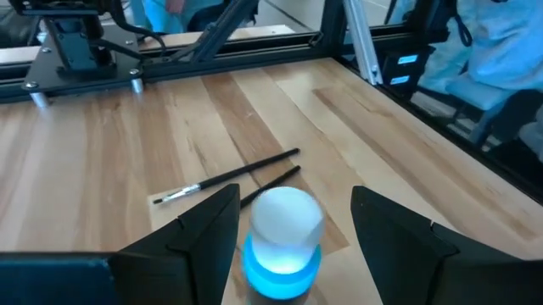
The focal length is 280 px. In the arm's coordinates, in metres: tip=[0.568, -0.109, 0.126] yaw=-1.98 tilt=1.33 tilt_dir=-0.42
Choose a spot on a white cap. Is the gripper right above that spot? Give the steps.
White cap: pixel (287, 219)
Going straight down, the gripper lands at: (298, 202)
Gap right in the picture ≈ -0.005 m
Gap up in the picture ≈ -0.010 m
Picture right, in the arm's axes = (cos(yaw), sin(yaw)) = (cos(-1.98), sin(-1.98)) = (-0.398, -0.917)
Picture up, in the arm's axes = (-sin(yaw), cos(yaw)) = (0.917, -0.398)
Move = gap right × picture right + gap up × picture up = -0.005 × (-0.398, -0.917) + (-0.010) × (0.917, -0.398) = (-0.007, 0.009) m
New position = tip + move = (0.568, -0.109) + (-0.007, 0.009) = (0.561, -0.100) m
Distance to move = √((-0.007)² + 0.009²) = 0.011 m
Lined up (within 0.02 m)? 0.011 < 0.02, so yes
